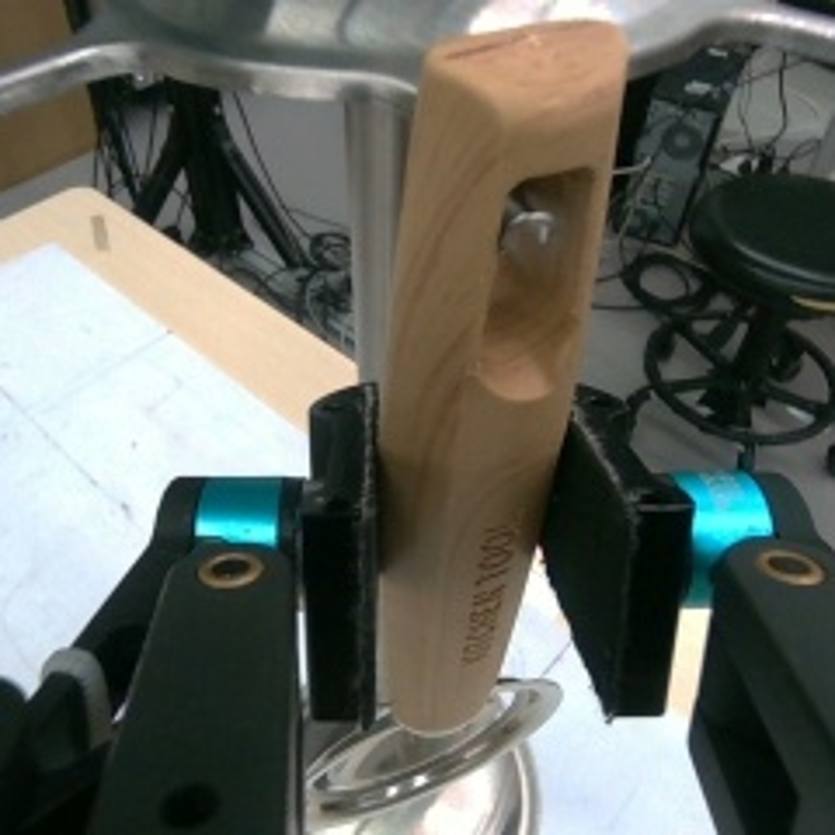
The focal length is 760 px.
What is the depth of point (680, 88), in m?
1.556
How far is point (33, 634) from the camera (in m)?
0.453
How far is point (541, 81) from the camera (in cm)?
6.7
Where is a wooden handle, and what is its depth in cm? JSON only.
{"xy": [520, 88], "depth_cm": 6.6}
